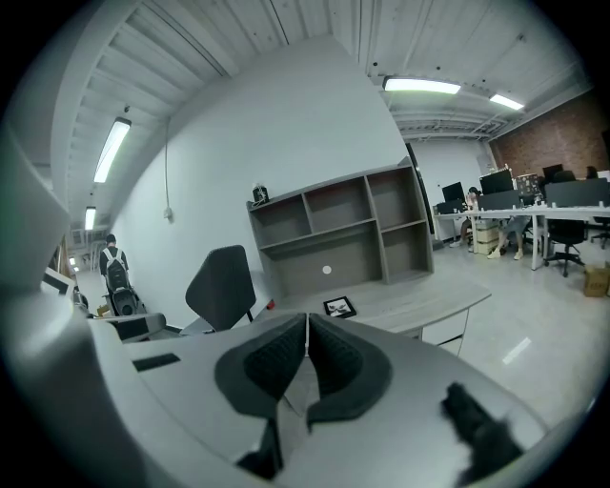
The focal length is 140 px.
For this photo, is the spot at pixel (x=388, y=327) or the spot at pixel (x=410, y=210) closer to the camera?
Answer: the spot at pixel (x=388, y=327)
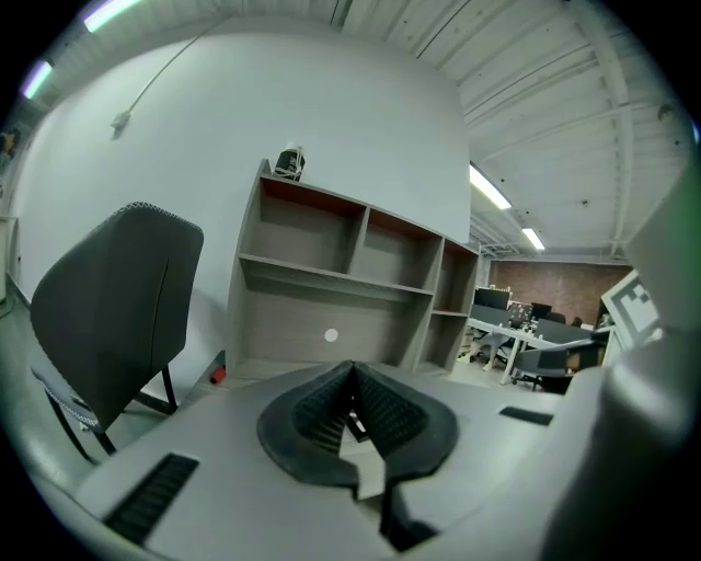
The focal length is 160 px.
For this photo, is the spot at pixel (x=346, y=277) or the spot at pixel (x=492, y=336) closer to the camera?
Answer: the spot at pixel (x=346, y=277)
